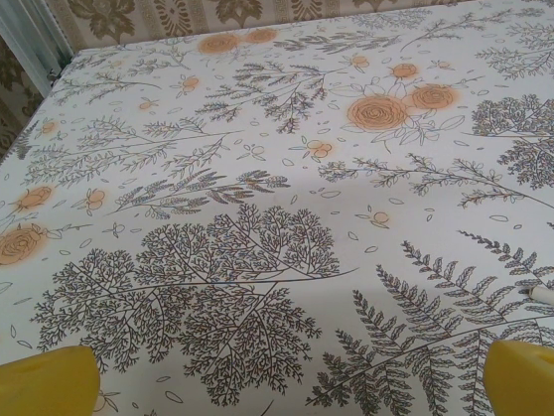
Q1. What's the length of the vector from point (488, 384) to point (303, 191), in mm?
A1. About 151 millimeters

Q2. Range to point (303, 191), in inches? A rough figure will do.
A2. About 9 inches

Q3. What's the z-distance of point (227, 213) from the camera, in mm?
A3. About 223 millimeters

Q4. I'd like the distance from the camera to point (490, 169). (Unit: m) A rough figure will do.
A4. About 0.22 meters

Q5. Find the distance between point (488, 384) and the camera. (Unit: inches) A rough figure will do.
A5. About 3 inches

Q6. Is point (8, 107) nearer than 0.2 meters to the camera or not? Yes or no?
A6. No

